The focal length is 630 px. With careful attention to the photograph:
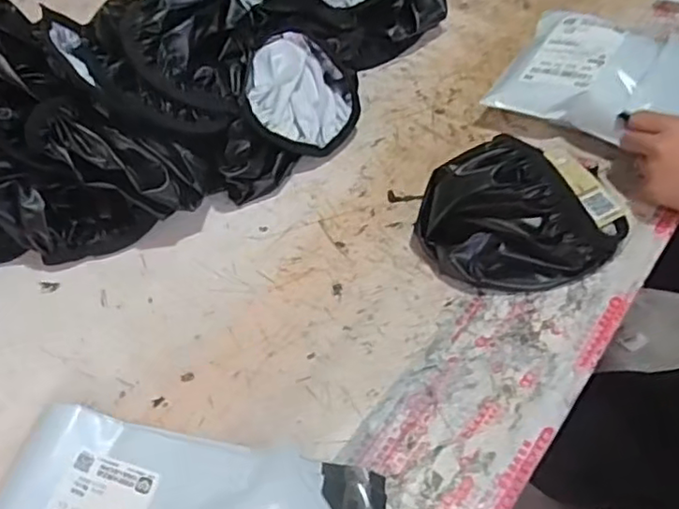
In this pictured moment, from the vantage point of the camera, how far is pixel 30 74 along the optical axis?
646mm

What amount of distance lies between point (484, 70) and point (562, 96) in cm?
13.9

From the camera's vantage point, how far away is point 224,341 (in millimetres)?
567

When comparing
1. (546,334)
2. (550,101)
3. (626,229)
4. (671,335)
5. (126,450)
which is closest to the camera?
(126,450)

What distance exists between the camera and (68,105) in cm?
60.0

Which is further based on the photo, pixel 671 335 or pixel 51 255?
pixel 671 335

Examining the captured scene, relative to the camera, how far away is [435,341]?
56.3cm

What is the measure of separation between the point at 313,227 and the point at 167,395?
0.230 meters

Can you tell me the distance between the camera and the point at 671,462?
0.890m

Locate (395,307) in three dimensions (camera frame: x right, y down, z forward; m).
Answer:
(0.050, 0.050, 0.588)

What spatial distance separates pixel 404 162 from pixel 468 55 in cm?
22.3

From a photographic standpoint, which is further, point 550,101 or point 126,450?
point 550,101

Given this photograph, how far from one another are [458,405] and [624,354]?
1.308m

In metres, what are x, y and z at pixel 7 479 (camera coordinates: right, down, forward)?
(-0.270, 0.184, 0.480)

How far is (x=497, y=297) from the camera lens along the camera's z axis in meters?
0.594

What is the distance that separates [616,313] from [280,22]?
1.543 feet

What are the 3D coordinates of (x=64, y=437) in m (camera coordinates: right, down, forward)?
(-0.230, 0.153, 0.497)

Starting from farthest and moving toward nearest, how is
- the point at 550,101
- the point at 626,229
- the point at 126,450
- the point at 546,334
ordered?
the point at 550,101
the point at 626,229
the point at 546,334
the point at 126,450

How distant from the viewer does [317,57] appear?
0.733 metres

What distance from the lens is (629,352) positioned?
5.461ft

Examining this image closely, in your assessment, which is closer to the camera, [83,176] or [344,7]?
[83,176]

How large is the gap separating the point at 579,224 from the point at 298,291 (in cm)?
25.7

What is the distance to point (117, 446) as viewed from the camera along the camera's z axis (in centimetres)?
49.6
